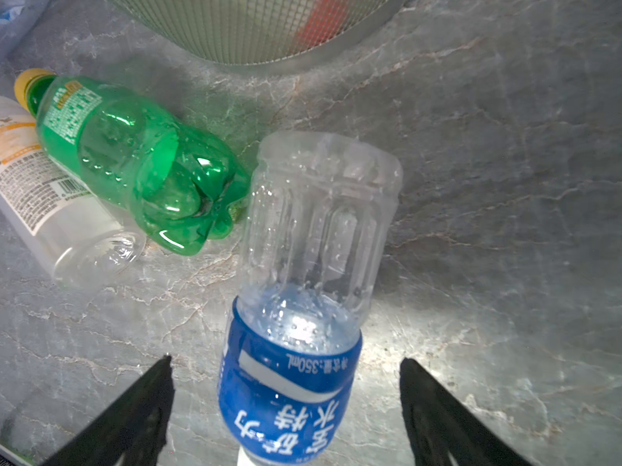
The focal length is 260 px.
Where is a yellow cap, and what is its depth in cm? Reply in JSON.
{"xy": [28, 76], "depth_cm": 16.5}
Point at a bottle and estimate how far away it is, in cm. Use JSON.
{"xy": [150, 164], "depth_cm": 12.0}
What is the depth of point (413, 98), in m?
0.132
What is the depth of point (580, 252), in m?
0.115
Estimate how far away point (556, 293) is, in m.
0.119
